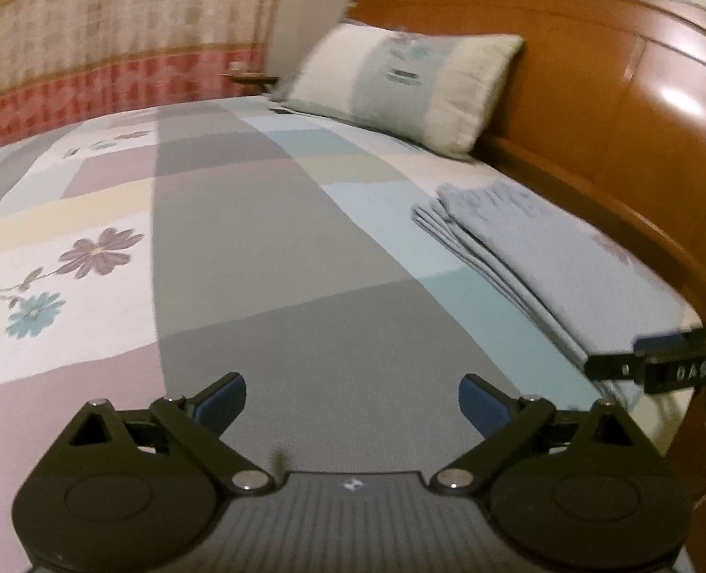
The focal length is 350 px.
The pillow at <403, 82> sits 701 millimeters from the camera.
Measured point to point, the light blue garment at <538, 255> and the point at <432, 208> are 158 millimeters apart.
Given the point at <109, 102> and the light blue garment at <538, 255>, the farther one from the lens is the point at <109, 102>.
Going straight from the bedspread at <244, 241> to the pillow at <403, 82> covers 590 millimeters.
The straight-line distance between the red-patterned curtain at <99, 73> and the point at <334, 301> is 2372 millimeters.
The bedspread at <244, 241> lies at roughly 357 millimeters from the camera.
